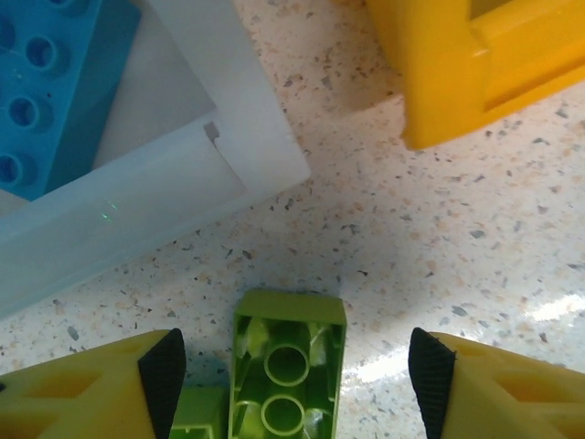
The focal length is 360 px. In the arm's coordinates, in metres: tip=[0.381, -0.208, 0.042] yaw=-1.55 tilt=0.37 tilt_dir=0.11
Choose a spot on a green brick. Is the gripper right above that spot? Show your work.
Green brick: at (288, 366)
Spot straight below the gripper: (298, 336)
Error right in the image ≈ -0.003 m
Error up in the image ≈ -0.011 m
Image right, in the arm's axes = (cos(yaw), sin(yaw)) = (cos(-1.55), sin(-1.55)) = (0.021, -1.000)
Image up, in the arm's axes = (-sin(yaw), cos(yaw)) = (1.000, 0.021)
Move = error right × image right + error up × image up = -0.003 × (0.021, -1.000) + (-0.011) × (1.000, 0.021) = (-0.011, 0.003) m
Target = tip + move = (0.381, -0.208) + (-0.011, 0.003) = (0.370, -0.205) m
Length of the move = √((-0.011)² + 0.003²) = 0.011 m
Lined up (within 0.02 m)? 0.011 < 0.02, so yes
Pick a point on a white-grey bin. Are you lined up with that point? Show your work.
White-grey bin: at (183, 183)
Spot straight below the gripper: (298, 336)
Error right in the image ≈ -0.025 m
Error up in the image ≈ 0.044 m
Image right, in the arm's axes = (cos(yaw), sin(yaw)) = (cos(-1.55), sin(-1.55)) = (0.021, -1.000)
Image up, in the arm's axes = (-sin(yaw), cos(yaw)) = (1.000, 0.021)
Move = error right × image right + error up × image up = -0.025 × (0.021, -1.000) + 0.044 × (1.000, 0.021) = (0.043, 0.026) m
Target = tip + move = (0.381, -0.208) + (0.043, 0.026) = (0.424, -0.182) m
Length of the move = √(0.043² + 0.026²) = 0.050 m
Lined up (within 0.02 m)? 0.050 ≥ 0.02, so no
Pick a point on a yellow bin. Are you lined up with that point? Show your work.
Yellow bin: at (457, 82)
Spot straight below the gripper: (298, 336)
Error right in the image ≈ 0.031 m
Error up in the image ≈ 0.062 m
Image right, in the arm's axes = (cos(yaw), sin(yaw)) = (cos(-1.55), sin(-1.55)) = (0.021, -1.000)
Image up, in the arm's axes = (-sin(yaw), cos(yaw)) = (1.000, 0.021)
Move = error right × image right + error up × image up = 0.031 × (0.021, -1.000) + 0.062 × (1.000, 0.021) = (0.063, -0.030) m
Target = tip + move = (0.381, -0.208) + (0.063, -0.030) = (0.444, -0.238) m
Length of the move = √(0.063² + (-0.030)²) = 0.070 m
Lined up (within 0.02 m)? 0.070 ≥ 0.02, so no
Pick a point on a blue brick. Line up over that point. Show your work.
Blue brick: at (55, 91)
Spot straight below the gripper: (298, 336)
Error right in the image ≈ -0.066 m
Error up in the image ≈ 0.068 m
Image right, in the arm's axes = (cos(yaw), sin(yaw)) = (cos(-1.55), sin(-1.55)) = (0.021, -1.000)
Image up, in the arm's axes = (-sin(yaw), cos(yaw)) = (1.000, 0.021)
Move = error right × image right + error up × image up = -0.066 × (0.021, -1.000) + 0.068 × (1.000, 0.021) = (0.067, 0.067) m
Target = tip + move = (0.381, -0.208) + (0.067, 0.067) = (0.448, -0.141) m
Length of the move = √(0.067² + 0.067²) = 0.095 m
Lined up before the move (within 0.02 m)? 0.095 ≥ 0.02, so no
